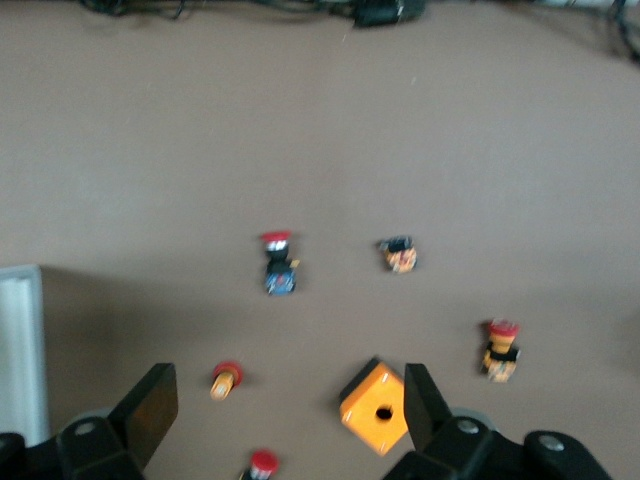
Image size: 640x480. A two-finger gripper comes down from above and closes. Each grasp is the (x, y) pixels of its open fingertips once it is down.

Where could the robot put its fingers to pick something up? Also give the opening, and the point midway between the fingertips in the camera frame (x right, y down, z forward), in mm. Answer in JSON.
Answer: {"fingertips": [[469, 345], [527, 347]], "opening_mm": 80, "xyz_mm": [239, 139, 525]}

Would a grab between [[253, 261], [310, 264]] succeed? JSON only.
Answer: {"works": true}

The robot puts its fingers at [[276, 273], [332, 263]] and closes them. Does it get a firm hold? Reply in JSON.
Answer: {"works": false, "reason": "finger_hits_object"}

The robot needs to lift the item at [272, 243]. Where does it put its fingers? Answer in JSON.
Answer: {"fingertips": [[259, 264], [300, 259]]}

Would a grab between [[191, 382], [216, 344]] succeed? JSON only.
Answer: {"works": false, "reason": "misses"}

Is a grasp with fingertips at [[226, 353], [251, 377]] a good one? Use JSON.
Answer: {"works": false, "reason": "misses"}

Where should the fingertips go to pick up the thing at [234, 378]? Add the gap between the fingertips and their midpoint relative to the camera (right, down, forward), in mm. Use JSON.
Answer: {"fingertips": [[211, 371], [240, 385]], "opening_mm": 43, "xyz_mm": [-127, 175, 506]}

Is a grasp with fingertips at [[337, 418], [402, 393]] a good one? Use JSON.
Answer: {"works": true}

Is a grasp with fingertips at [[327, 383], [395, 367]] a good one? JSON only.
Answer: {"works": false, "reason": "slips"}

